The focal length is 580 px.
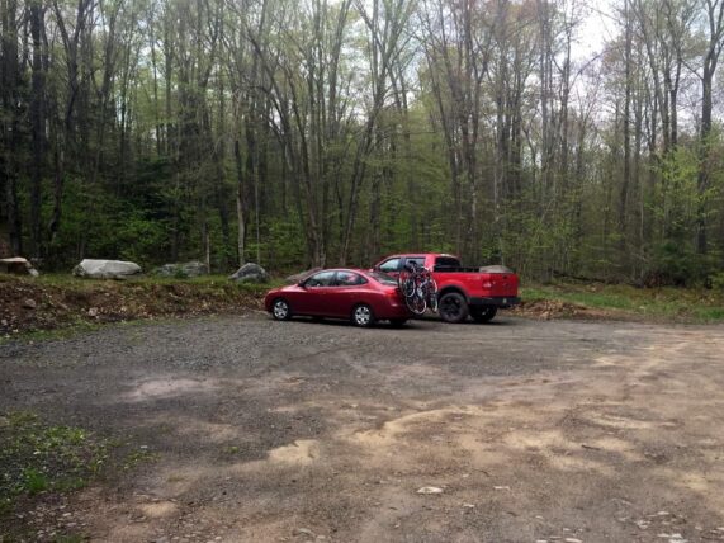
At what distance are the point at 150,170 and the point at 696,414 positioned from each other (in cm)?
2816

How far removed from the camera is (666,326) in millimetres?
15402

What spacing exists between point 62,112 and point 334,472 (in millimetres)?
33040

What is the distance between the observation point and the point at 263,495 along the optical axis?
430 cm

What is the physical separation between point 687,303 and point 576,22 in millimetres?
14144

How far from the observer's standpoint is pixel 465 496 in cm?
429

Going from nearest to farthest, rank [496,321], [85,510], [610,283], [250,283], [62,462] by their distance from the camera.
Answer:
[85,510] → [62,462] → [496,321] → [250,283] → [610,283]

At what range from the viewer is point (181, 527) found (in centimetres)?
377

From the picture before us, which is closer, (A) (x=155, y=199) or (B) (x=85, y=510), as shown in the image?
(B) (x=85, y=510)

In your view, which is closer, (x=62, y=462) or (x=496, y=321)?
(x=62, y=462)

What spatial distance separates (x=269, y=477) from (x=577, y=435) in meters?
3.05

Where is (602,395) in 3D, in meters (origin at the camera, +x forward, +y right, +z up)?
(7.42, 3.05, -1.57)

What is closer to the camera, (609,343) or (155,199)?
(609,343)

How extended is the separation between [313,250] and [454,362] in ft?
48.2

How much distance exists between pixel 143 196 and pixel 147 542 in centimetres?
2832

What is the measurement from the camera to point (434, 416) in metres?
6.44

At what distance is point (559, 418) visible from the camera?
6.35 meters

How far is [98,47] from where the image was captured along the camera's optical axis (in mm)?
29156

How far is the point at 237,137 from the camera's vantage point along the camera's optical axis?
24.2 m

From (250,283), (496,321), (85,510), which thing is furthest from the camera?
(250,283)

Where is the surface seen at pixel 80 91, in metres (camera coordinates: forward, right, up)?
(29.97, -14.55, 9.27)

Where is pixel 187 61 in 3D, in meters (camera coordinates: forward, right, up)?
(27.34, -8.24, 9.88)

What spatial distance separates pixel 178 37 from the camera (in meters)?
28.0
